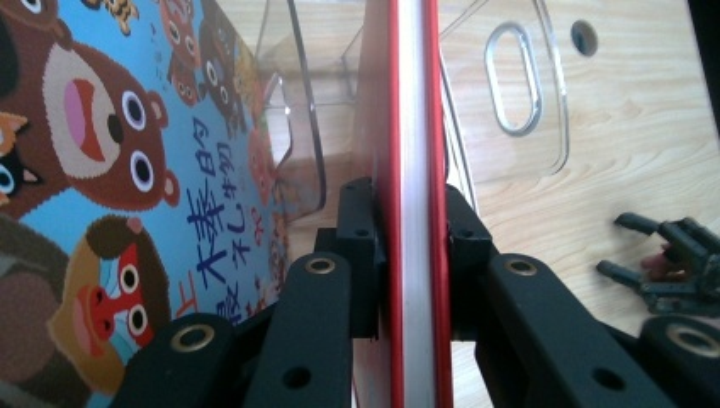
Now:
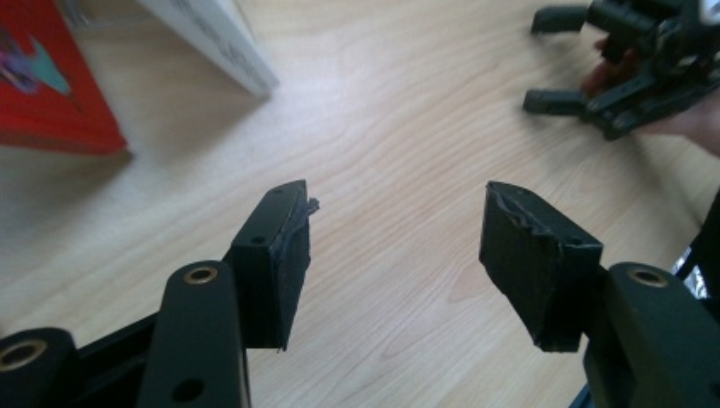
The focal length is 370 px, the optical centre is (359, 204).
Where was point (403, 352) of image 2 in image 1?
out of view
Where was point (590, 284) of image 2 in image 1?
on the gripper
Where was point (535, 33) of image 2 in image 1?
[617, 224]
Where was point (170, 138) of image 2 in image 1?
hidden
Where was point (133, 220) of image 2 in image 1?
hidden
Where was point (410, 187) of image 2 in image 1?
hidden
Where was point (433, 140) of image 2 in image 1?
hidden
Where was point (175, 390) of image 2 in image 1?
on the gripper
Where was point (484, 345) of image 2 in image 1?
out of view
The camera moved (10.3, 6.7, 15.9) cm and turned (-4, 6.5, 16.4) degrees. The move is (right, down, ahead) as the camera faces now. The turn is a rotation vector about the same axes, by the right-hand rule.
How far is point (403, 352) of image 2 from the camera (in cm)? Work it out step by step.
Same point in image 1: out of view, so can't triangulate
Estimated depth: about 22.5 cm
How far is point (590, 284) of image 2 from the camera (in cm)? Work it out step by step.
Same point in image 1: it moves with the camera, so can't triangulate
Estimated depth: about 7.1 cm
